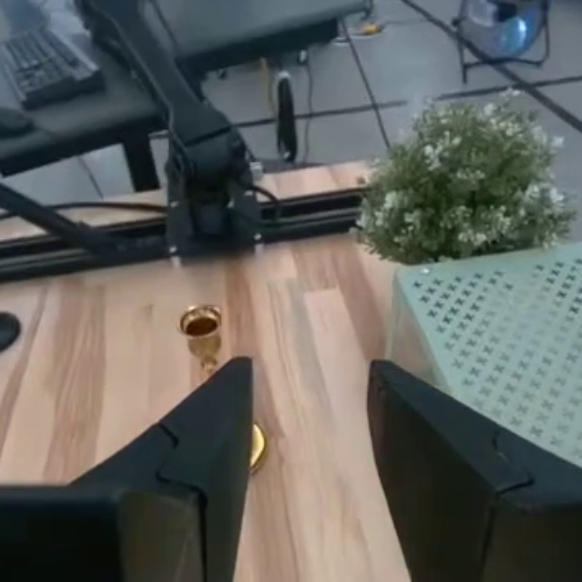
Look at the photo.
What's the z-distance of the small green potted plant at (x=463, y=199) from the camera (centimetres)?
43.5 centimetres
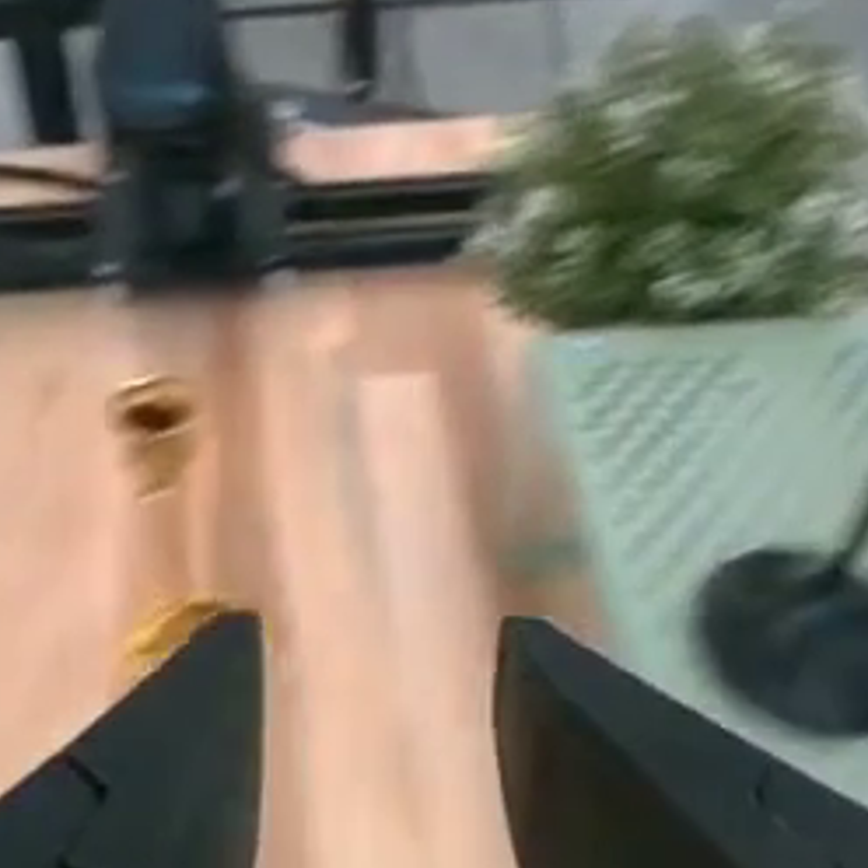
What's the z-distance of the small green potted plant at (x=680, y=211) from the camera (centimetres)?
47.0 centimetres
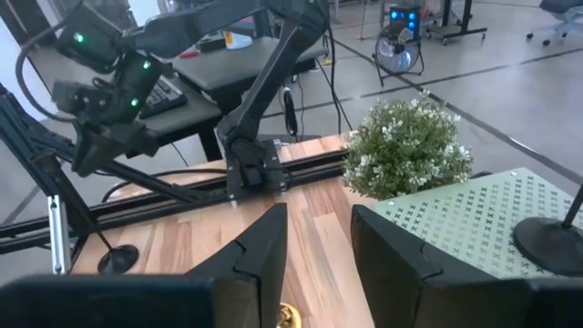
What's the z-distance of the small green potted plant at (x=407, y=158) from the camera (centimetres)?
39.5 centimetres
